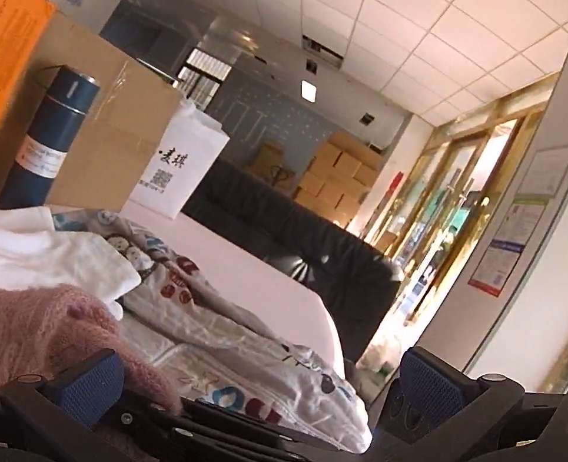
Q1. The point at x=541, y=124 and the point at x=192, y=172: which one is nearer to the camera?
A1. The point at x=192, y=172 is closer.

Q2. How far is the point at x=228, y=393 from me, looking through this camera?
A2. Maybe 0.43 m.

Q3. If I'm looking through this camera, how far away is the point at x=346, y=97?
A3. Roughly 5.52 m from the viewpoint.

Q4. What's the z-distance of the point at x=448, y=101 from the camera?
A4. It's 4.34 m away.

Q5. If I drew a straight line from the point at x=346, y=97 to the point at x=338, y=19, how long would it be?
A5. I'd say 1.63 m.

